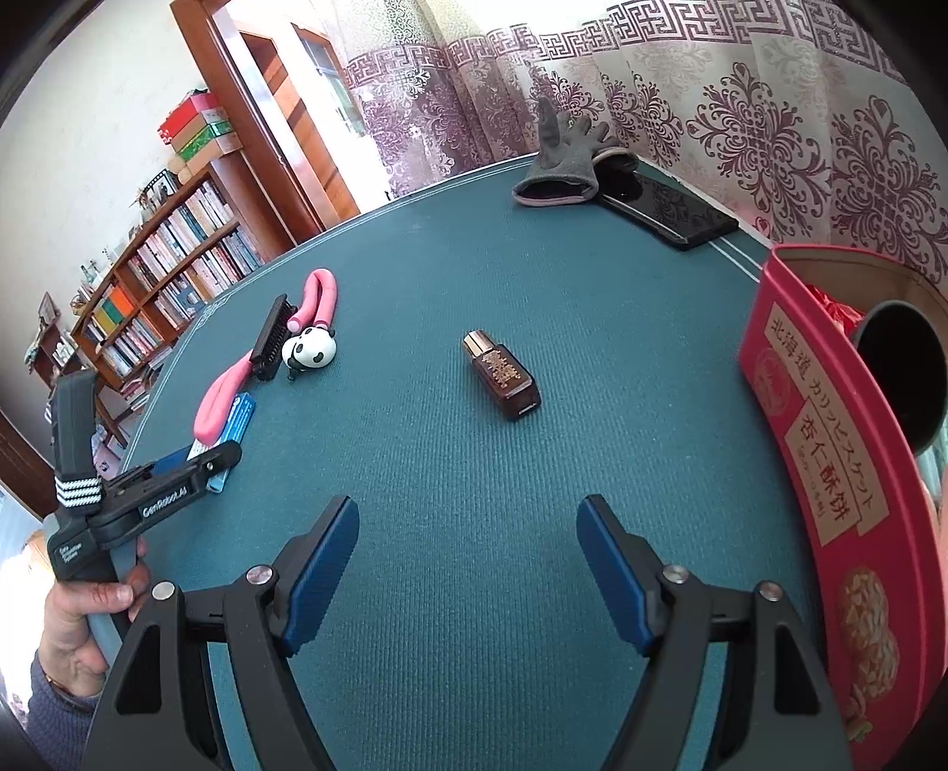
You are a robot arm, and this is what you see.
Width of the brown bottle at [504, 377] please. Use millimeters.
20
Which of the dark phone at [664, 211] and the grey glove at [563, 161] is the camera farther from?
grey glove
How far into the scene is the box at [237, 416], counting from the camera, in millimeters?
256
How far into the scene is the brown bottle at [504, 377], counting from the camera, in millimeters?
173
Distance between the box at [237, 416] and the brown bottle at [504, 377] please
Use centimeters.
22.3
